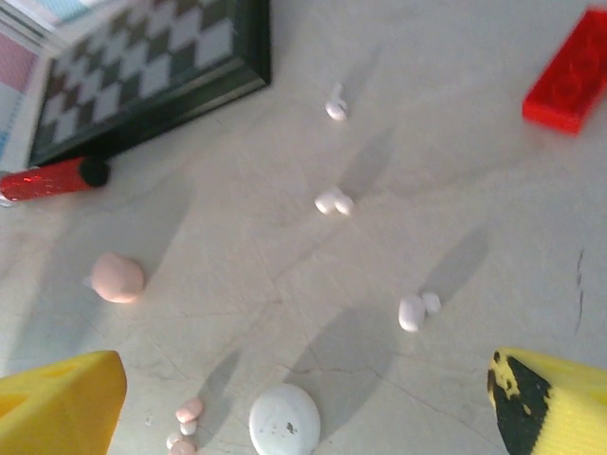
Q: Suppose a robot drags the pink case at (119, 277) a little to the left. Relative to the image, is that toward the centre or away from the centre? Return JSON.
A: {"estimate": "away from the centre"}
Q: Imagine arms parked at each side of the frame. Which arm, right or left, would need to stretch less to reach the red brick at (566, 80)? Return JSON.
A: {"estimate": "right"}
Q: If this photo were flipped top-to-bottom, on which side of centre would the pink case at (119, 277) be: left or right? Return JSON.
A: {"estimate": "left"}
